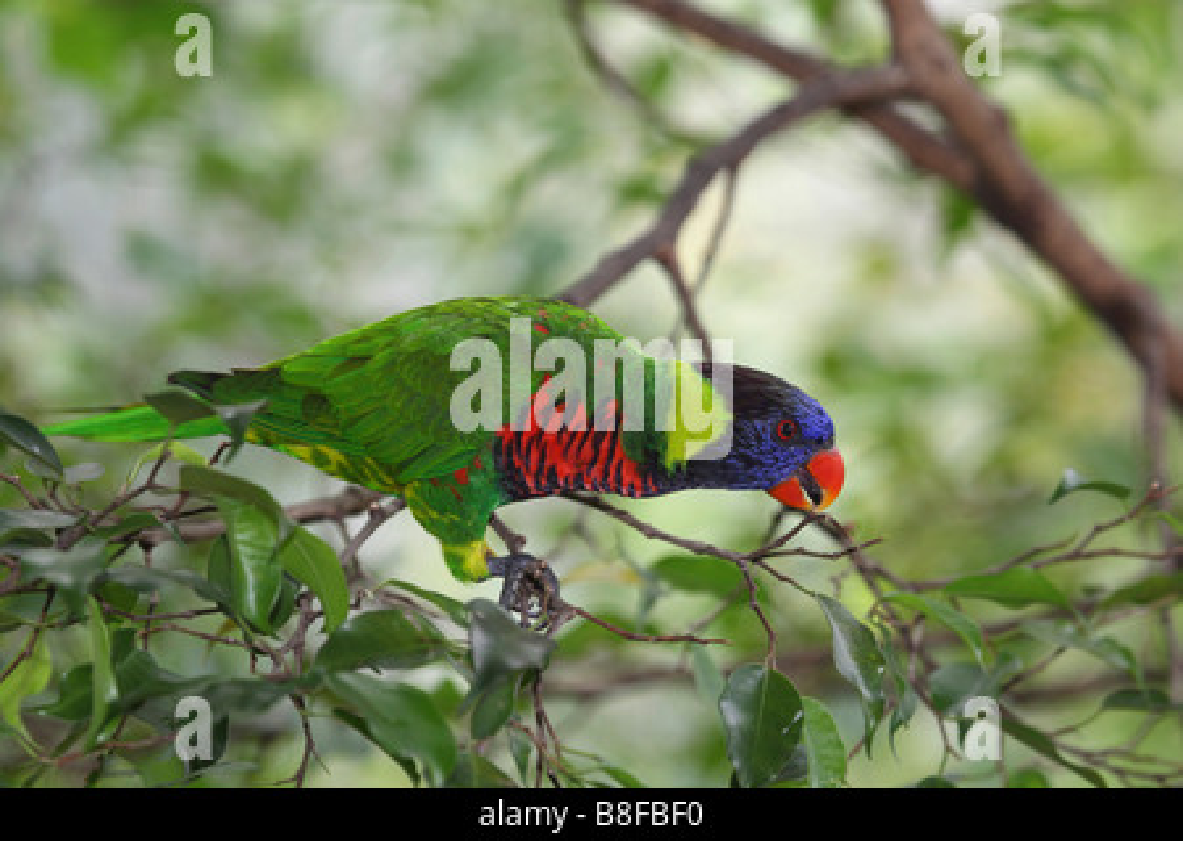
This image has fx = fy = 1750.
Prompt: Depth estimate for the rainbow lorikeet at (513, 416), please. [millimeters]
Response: Maybe 560 mm.

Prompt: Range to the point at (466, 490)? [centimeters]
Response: The point at (466, 490) sits about 57.1 cm away.

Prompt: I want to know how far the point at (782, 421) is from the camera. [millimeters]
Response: 545 mm.

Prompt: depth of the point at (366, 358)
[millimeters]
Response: Looks like 562 mm.

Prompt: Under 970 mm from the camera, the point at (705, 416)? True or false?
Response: True

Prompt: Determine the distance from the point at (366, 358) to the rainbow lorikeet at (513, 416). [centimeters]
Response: It's about 5.1 cm.

